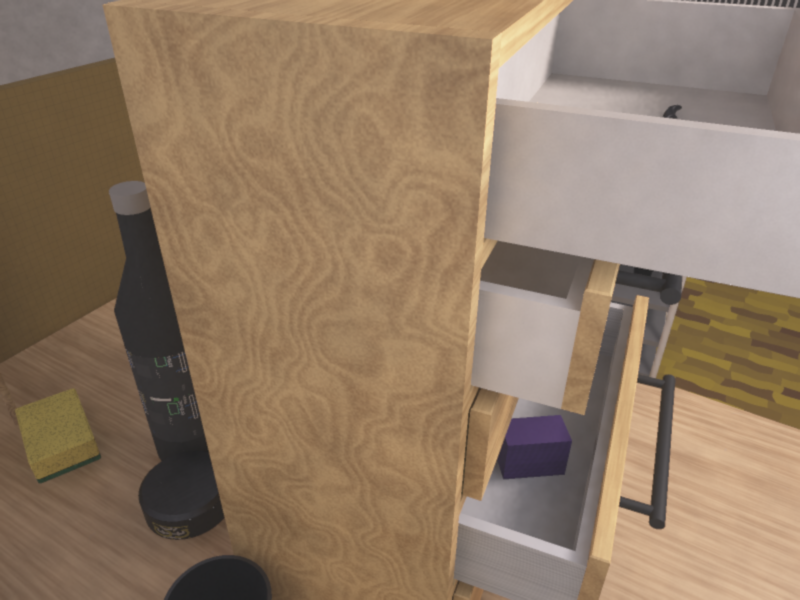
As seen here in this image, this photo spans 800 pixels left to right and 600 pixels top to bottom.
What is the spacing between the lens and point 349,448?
38.1 centimetres

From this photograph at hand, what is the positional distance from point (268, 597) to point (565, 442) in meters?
0.25

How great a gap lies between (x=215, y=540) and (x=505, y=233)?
0.45 m

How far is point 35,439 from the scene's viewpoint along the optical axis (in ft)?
2.14

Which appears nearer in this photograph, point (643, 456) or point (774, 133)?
point (774, 133)

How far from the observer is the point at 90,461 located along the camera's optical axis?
2.188ft

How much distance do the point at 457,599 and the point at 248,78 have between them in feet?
1.24

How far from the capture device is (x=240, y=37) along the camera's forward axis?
0.867 ft

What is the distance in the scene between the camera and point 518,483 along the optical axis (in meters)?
0.52

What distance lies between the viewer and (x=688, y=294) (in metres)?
2.48

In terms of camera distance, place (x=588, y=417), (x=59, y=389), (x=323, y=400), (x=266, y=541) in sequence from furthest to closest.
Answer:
(x=59, y=389) > (x=588, y=417) > (x=266, y=541) > (x=323, y=400)

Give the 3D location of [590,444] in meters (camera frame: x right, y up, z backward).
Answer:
(0.166, -0.126, -0.550)

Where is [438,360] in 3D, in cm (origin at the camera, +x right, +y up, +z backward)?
(1.9, -3.0, -31.6)

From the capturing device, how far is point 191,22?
0.884ft

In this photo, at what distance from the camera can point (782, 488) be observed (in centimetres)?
64.5

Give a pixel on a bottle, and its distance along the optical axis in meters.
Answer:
(153,329), 0.562 meters

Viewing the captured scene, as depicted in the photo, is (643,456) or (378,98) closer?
(378,98)

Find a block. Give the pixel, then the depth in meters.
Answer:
[535, 447], 0.500 meters

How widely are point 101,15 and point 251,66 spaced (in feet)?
9.15
